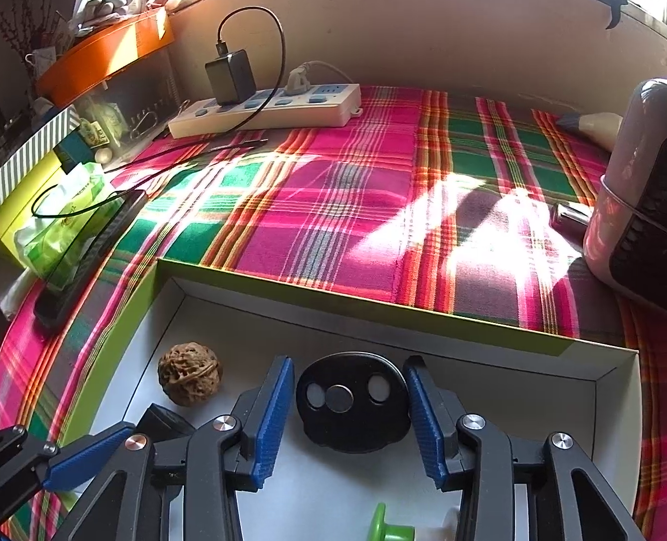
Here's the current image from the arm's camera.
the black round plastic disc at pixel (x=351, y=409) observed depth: 10.5 centimetres
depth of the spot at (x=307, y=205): 21.3 centimetres
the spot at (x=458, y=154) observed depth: 23.6 centimetres
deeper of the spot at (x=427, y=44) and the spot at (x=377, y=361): the spot at (x=427, y=44)
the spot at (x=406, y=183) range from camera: 21.6 centimetres
